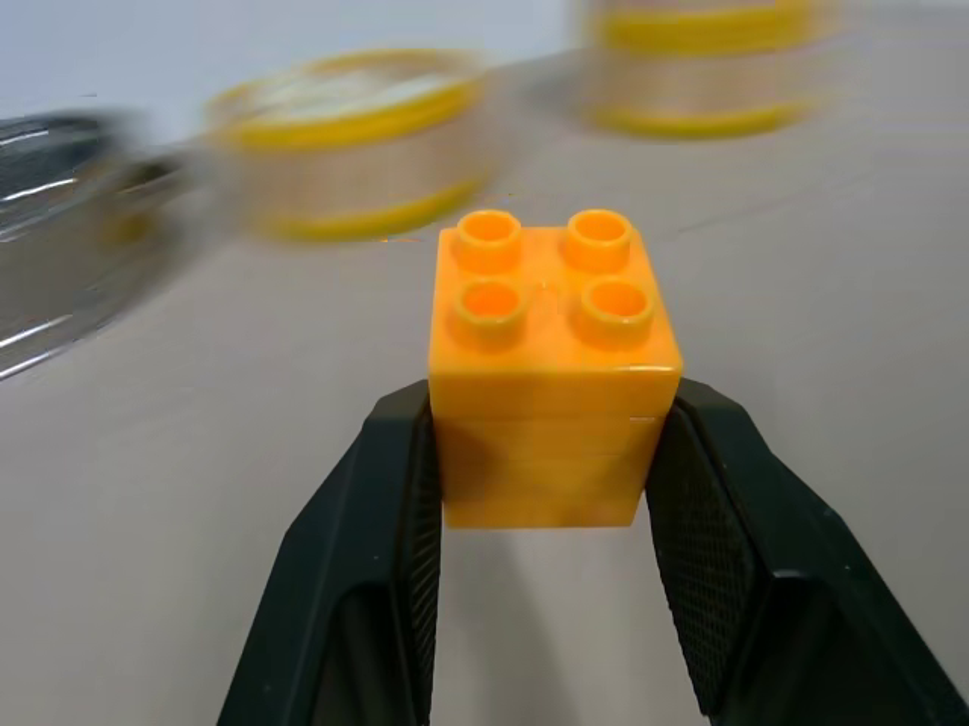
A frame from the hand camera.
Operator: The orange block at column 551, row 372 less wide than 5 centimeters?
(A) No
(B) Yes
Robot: (B)
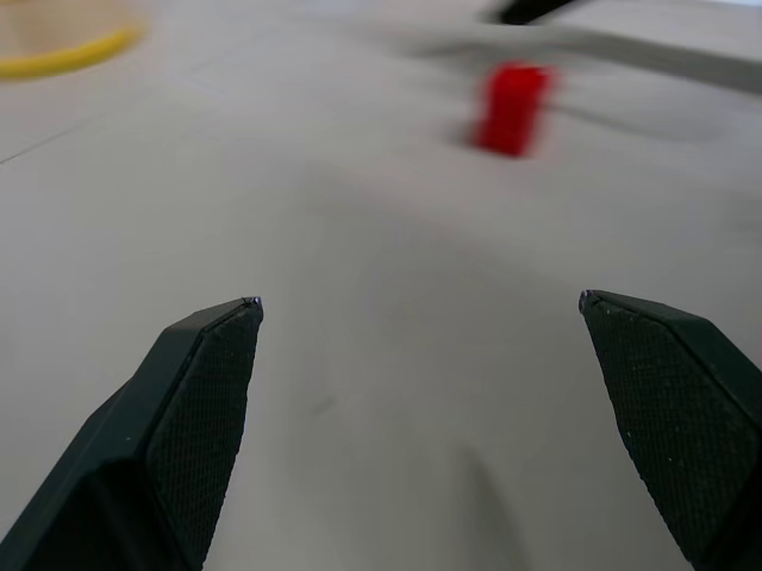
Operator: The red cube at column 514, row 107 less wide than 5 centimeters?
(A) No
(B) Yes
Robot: (B)
